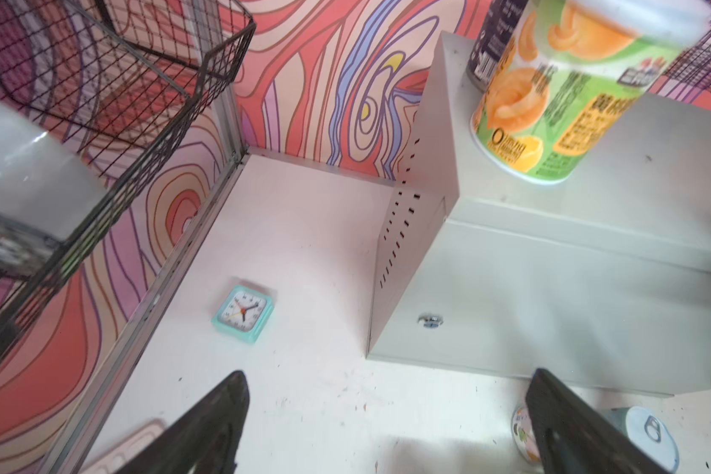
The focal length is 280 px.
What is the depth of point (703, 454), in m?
0.459
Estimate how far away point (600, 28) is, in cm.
11.6
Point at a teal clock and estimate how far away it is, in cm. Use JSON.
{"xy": [244, 312], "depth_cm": 40.8}
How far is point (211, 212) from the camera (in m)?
0.539
